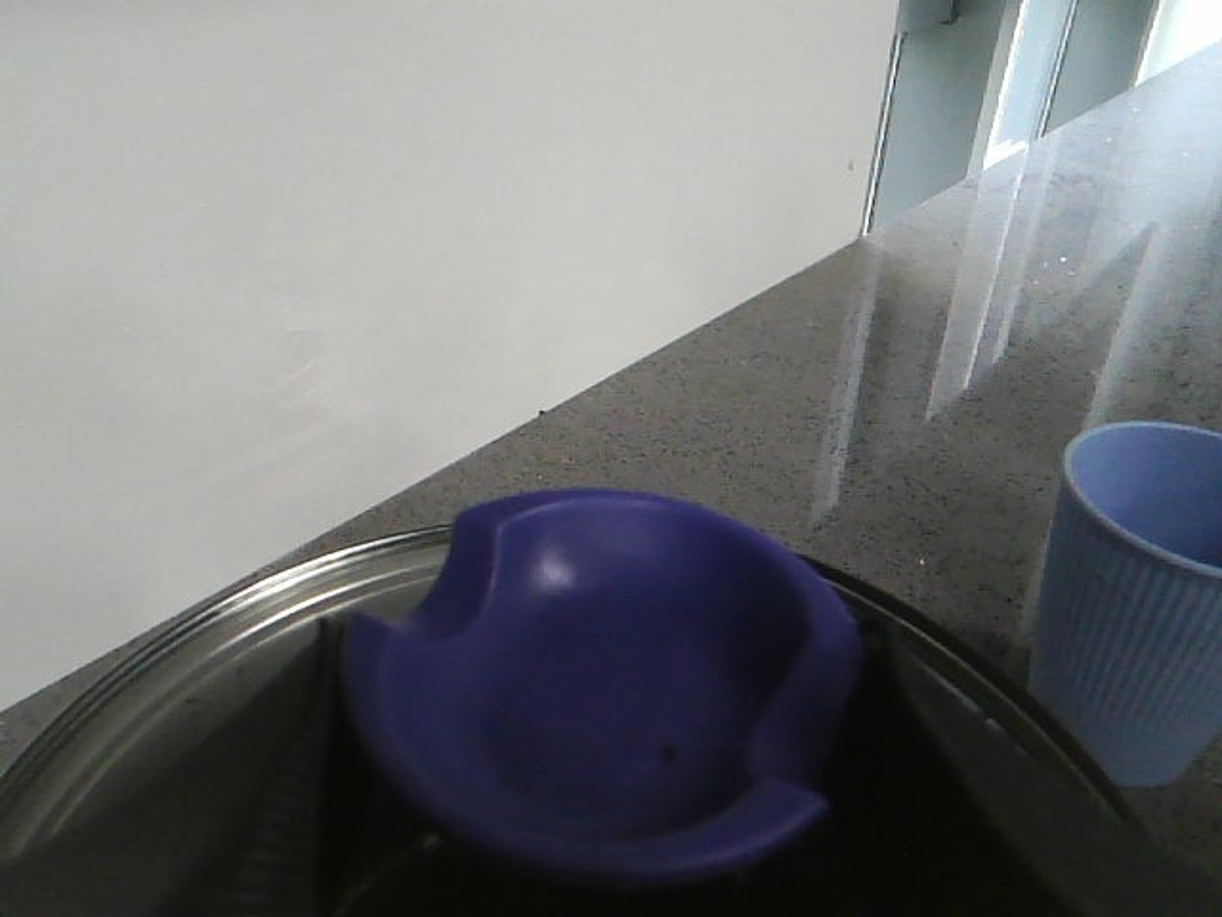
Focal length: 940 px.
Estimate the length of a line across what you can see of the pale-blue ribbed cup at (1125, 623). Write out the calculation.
Physical size ~ 12.8 cm
Opposite edges: (1125, 423), (1125, 784)
Size in the image = 784 - 423 = 361 px
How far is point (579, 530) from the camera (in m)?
0.124
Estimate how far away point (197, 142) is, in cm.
31.6
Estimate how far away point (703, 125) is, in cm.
53.1
